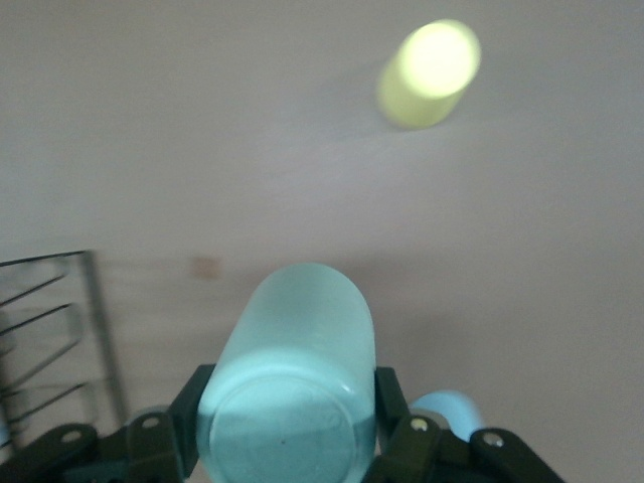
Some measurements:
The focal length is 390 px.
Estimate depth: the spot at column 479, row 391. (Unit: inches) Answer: Depth: 16.1 inches.
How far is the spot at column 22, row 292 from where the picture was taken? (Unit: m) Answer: 0.411 meters.
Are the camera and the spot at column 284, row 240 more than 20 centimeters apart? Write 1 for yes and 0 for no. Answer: 1
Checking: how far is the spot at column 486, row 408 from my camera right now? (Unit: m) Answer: It's 0.410 meters away.
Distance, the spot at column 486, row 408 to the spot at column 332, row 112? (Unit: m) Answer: 0.346 meters or so.
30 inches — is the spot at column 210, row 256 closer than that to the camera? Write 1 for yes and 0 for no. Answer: 1
